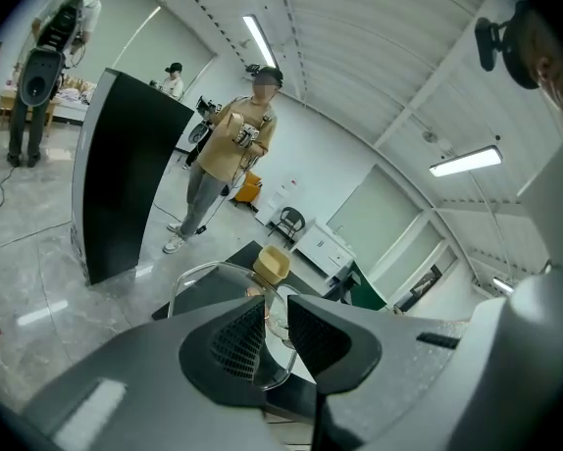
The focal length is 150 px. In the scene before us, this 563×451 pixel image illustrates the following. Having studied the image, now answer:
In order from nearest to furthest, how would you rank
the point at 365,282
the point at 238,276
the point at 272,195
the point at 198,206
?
1. the point at 238,276
2. the point at 198,206
3. the point at 365,282
4. the point at 272,195

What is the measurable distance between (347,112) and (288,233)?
2.92 meters

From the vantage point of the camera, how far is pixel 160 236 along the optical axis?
3.808 ft

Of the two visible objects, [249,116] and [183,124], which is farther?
[249,116]

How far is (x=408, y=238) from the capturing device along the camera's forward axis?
2905 mm

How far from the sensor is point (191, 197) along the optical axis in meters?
1.17

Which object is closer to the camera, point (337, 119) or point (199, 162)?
point (199, 162)

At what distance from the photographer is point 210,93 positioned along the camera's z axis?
2.79m

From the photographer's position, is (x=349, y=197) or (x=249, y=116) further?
(x=349, y=197)

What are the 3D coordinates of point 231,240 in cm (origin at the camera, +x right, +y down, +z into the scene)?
(-67.6, 20.9, 195.0)

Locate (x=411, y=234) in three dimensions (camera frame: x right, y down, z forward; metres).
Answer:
(3.091, 0.227, 2.878)

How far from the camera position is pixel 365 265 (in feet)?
10.68

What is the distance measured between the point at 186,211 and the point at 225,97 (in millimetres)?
3488

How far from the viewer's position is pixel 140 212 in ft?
1.94

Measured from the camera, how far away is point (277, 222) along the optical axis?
333.4 cm

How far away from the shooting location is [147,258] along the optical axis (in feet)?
3.00

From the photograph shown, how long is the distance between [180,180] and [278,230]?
220.7 cm

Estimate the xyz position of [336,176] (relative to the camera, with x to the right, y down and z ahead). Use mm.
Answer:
(1228, -1073, 3077)

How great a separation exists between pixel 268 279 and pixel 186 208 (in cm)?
185.3

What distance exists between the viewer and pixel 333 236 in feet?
9.42

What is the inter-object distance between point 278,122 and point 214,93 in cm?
192.6

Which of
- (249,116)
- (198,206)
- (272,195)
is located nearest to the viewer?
(249,116)

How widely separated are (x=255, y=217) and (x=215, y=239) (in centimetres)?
157.1
